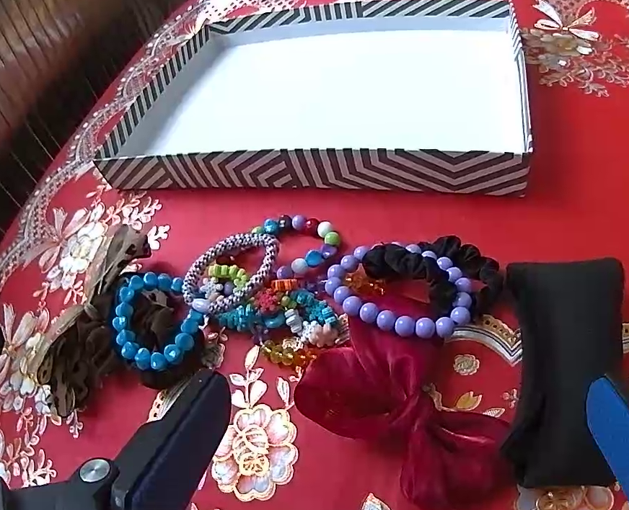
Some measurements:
Am I right that the spot at pixel <247, 236> is closer to the camera than the spot at pixel <510, 83>, or not? (yes/no)
Yes

What's the depth to the spot at pixel <468, 255>? No need to be exact.
About 22 cm

The spot at pixel <504, 390> — depth? No need to be exact.
About 19 cm

The spot at pixel <247, 236> and the spot at pixel <468, 255>: distance? No need to be exact.
About 13 cm

Is the spot at pixel <221, 6> further back in the scene than the spot at pixel <79, 342>? (yes/no)
Yes

The spot at pixel <156, 18> — depth? No need to be exact.
About 72 cm

Next, the distance between the spot at pixel <504, 390> and the spot at pixel <156, 18>. No need to be exact.
About 83 cm

